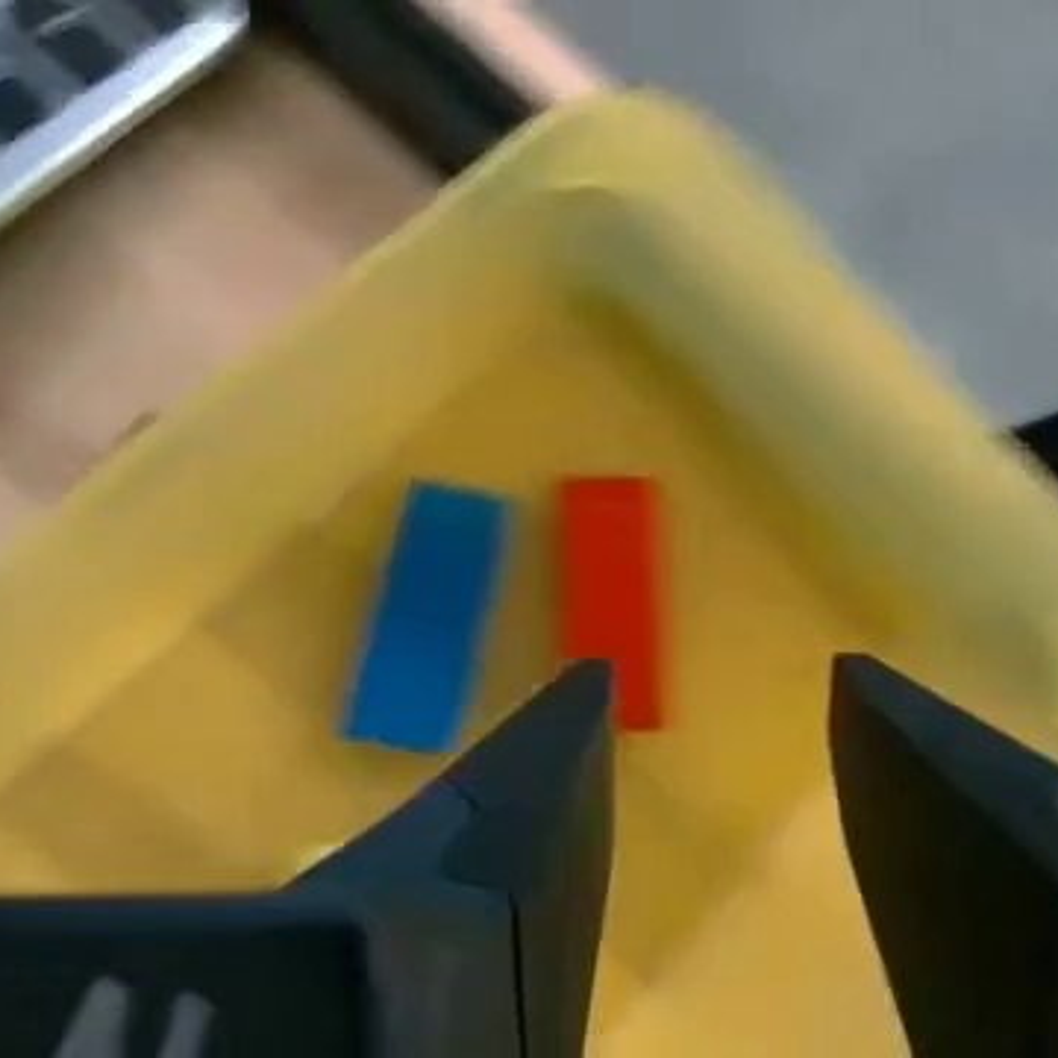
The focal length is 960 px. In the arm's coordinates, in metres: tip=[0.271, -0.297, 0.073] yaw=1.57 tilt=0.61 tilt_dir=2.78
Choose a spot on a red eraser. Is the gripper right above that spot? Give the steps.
Red eraser: at (612, 598)
Going straight down, the gripper lands at: (605, 706)
Offset right in the image: about 0.000 m
Offset up in the image: about 0.020 m
Image right, in the arm's axes = (cos(yaw), sin(yaw)) = (cos(1.57), sin(1.57)) = (0.001, 1.000)
Image up, in the arm's axes = (-sin(yaw), cos(yaw)) = (-1.000, 0.001)
Move = offset right * image right + offset up * image up = 0.000 * (0.001, 1.000) + 0.020 * (-1.000, 0.001) = (-0.020, 0.000) m
New position = tip + move = (0.271, -0.297) + (-0.020, 0.000) = (0.251, -0.297) m
Length of the move = sqrt((-0.020)^2 + 0.000^2) = 0.02000 m
Lined up (within 0.02 m)? 0.02000 >= 0.02, so no
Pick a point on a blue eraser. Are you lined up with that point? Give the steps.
Blue eraser: at (424, 615)
Going straight down, the gripper lands at: (605, 706)
Offset right in the image: about -0.035 m
Offset up in the image: about 0.016 m
Image right, in the arm's axes = (cos(yaw), sin(yaw)) = (cos(1.57), sin(1.57)) = (0.001, 1.000)
Image up, in the arm's axes = (-sin(yaw), cos(yaw)) = (-1.000, 0.001)
Move = offset right * image right + offset up * image up = -0.035 * (0.001, 1.000) + 0.016 * (-1.000, 0.001) = (-0.016, -0.035) m
New position = tip + move = (0.271, -0.297) + (-0.016, -0.035) = (0.255, -0.332) m
Length of the move = sqrt((-0.016)^2 + (-0.035)^2) = 0.038 m
Lined up (within 0.02 m)? 0.038 >= 0.02, so no
